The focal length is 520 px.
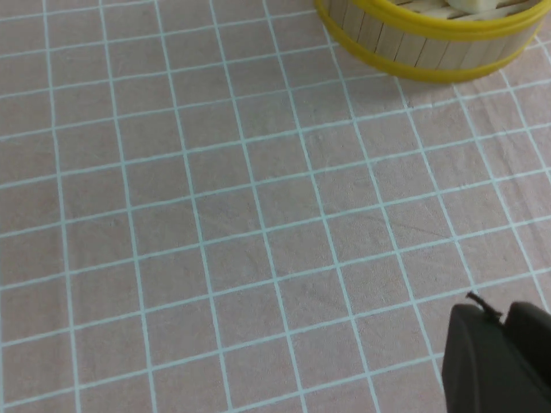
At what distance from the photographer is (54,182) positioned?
0.406 metres

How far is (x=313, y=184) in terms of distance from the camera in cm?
41.5

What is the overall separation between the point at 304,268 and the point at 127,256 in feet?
0.427

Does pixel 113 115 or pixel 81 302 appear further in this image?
pixel 113 115

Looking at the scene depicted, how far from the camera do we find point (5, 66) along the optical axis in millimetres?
448

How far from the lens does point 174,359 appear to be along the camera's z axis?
356 millimetres

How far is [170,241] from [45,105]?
160 mm

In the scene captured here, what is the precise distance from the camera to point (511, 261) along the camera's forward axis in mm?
397

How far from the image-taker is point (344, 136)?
0.435 meters

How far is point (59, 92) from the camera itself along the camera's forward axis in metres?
0.439

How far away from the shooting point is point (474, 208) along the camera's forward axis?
41.4 centimetres

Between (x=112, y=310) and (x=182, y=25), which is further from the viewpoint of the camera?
(x=182, y=25)

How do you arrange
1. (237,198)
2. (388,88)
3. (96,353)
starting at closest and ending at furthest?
1. (96,353)
2. (237,198)
3. (388,88)

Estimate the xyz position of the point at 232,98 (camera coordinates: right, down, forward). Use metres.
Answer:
(-0.036, -0.092, 0.444)

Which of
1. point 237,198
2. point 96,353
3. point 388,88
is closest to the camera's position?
point 96,353

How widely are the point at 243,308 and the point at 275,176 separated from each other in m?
0.110

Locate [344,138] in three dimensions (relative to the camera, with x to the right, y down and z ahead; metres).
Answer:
(0.058, -0.057, 0.433)

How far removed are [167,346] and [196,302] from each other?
0.035 metres

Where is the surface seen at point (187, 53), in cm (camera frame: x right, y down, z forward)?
(-7.6, -13.4, 46.1)

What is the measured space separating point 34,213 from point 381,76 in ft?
1.007

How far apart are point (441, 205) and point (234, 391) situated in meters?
0.214

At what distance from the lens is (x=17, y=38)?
1.507 ft
